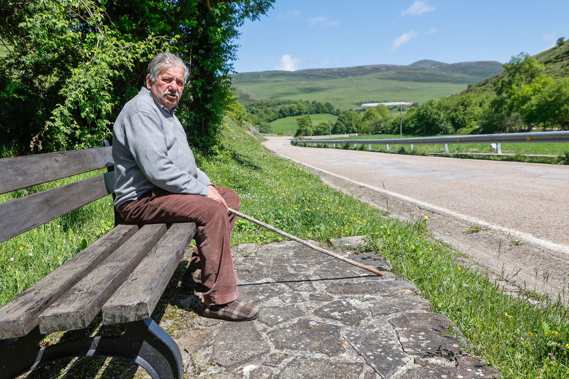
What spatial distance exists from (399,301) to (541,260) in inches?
83.6

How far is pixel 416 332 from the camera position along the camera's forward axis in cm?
239

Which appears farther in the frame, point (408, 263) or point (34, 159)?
point (408, 263)

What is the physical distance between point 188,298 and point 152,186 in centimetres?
99

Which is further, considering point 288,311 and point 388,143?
point 388,143

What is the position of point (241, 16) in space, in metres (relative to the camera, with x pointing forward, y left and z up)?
(11.17, 1.31, 5.23)

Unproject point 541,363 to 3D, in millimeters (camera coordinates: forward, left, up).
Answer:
(2191, -1524, -1034)

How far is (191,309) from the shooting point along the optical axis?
9.30 ft

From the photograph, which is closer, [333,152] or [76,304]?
[76,304]

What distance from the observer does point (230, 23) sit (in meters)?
10.6

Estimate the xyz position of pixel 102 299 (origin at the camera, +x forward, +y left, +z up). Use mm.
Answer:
(1620, 800, -484)

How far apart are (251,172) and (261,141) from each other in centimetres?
3945

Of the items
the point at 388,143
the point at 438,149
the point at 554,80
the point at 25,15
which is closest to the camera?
the point at 25,15

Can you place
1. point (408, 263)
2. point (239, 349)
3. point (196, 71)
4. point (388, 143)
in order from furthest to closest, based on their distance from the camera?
point (388, 143), point (196, 71), point (408, 263), point (239, 349)

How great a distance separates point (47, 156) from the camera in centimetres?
255

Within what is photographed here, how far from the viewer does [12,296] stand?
2.83m

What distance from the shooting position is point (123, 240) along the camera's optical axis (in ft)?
8.34

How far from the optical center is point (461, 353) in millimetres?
2148

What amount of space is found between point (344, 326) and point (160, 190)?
164 centimetres

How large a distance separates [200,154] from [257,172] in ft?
6.43

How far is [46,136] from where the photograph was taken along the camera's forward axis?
7.29m

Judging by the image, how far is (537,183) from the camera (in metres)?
7.37

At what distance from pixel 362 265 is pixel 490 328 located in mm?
1144
